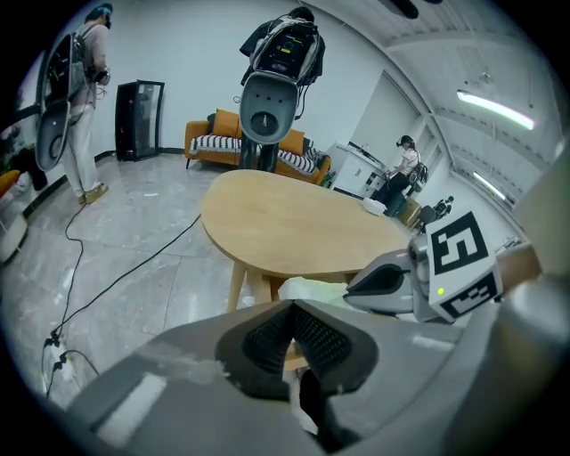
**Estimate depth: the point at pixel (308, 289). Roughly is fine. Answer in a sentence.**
The point at pixel (308, 289) lies at roughly 0.2 meters from the camera.

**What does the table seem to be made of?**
Light wood

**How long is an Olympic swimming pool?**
50 metres

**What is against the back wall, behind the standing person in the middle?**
It is an orange sofa with black-and-white striped covers.

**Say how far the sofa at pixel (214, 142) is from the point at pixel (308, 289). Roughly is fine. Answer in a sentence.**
The direct distance between the sofa at pixel (214, 142) and the point at pixel (308, 289) works out to 1.6 meters.

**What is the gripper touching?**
Possibly a pale cloth

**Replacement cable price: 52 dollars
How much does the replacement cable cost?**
52 dollars

